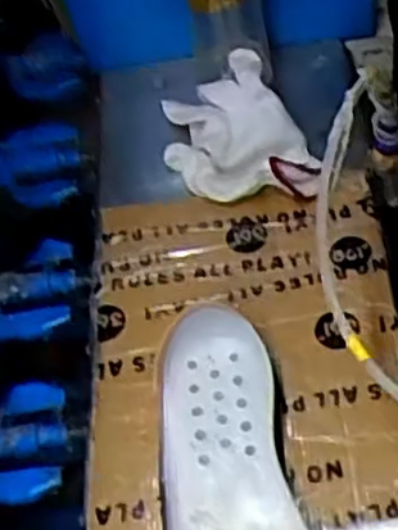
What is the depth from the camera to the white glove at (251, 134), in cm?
74.6
